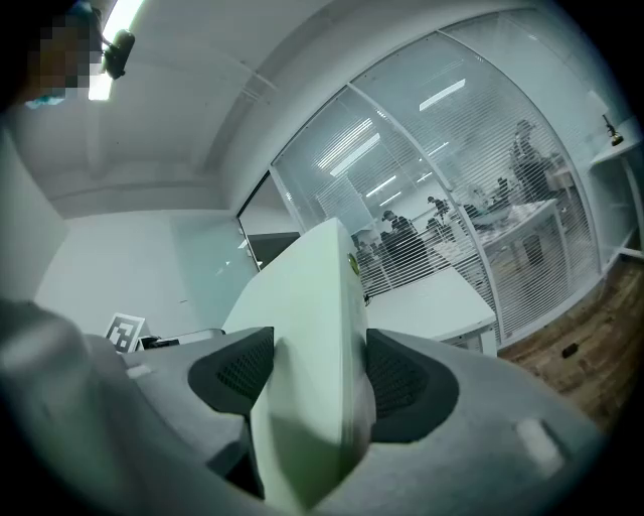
| pixel (420, 237) distance from viewpoint (centimetres) | 86.1 |
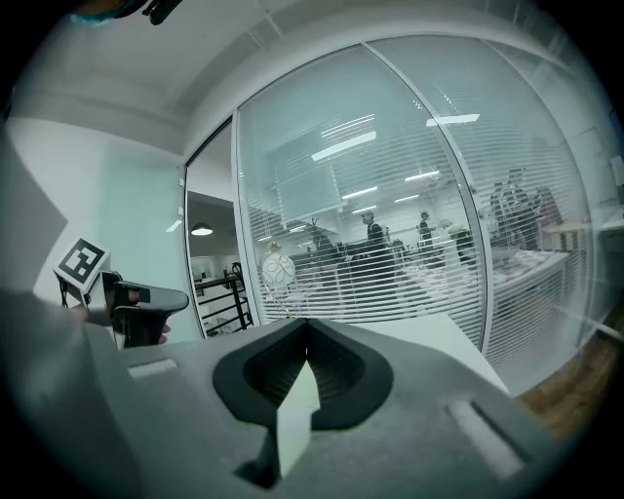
| pixel (253, 140) distance from viewpoint (centimetres) | 77.0 |
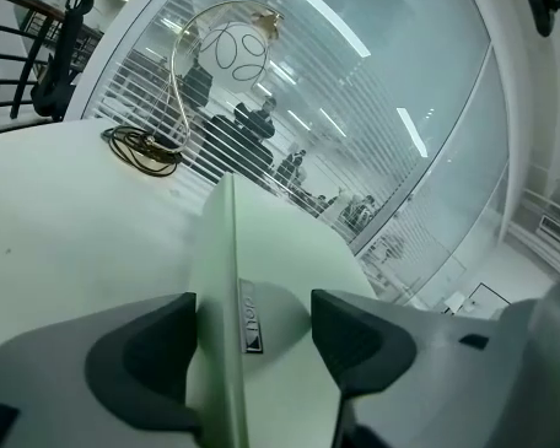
| pixel (289, 117) distance from viewpoint (centimetres) | 44.7 |
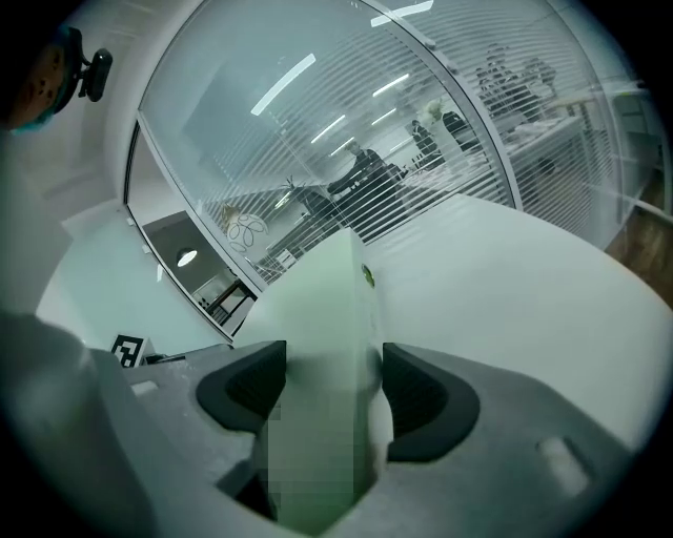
| pixel (372, 214) distance from viewpoint (centimetres) | 47.1 |
